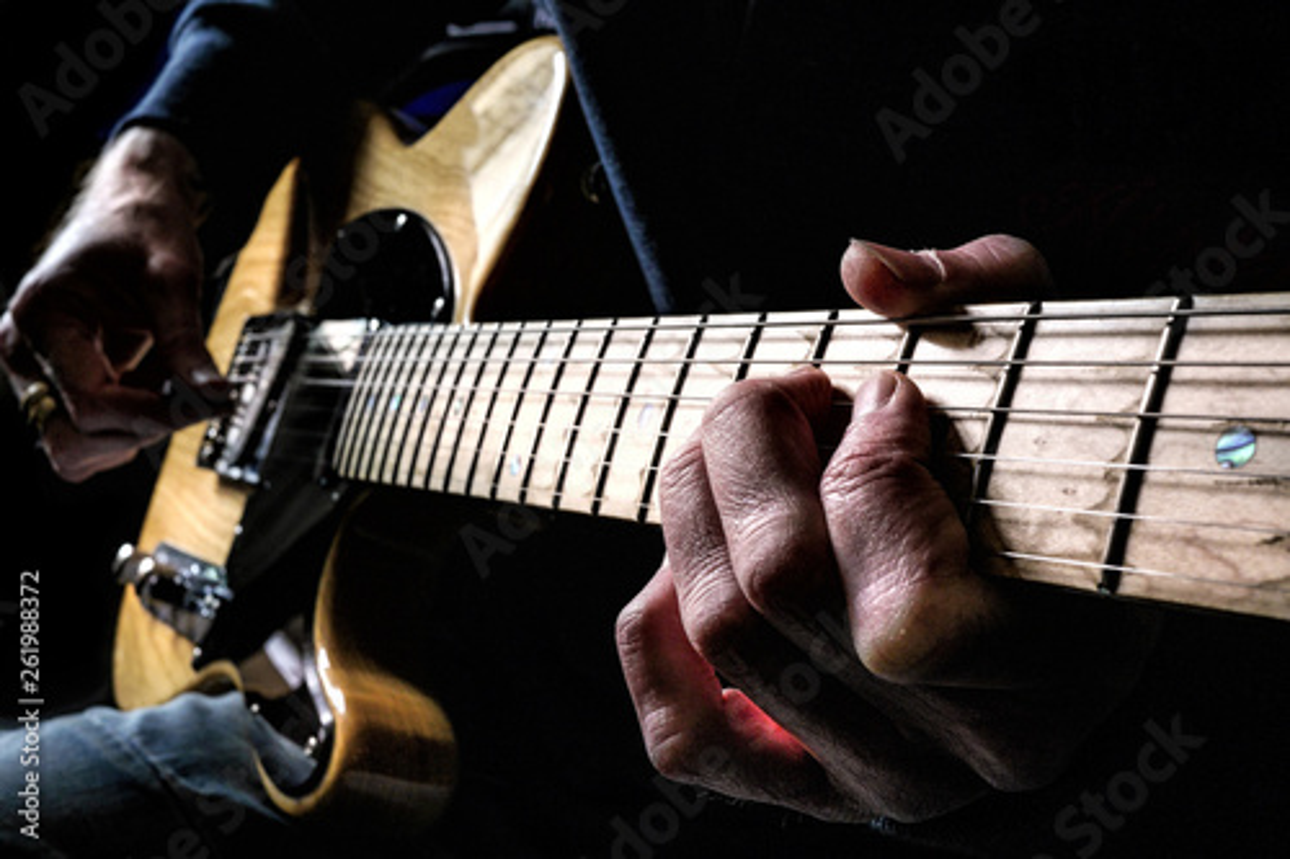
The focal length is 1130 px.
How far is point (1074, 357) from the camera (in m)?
0.19
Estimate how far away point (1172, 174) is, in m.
0.26
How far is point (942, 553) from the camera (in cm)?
18.2
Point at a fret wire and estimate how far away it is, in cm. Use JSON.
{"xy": [1141, 444], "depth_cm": 17.5}
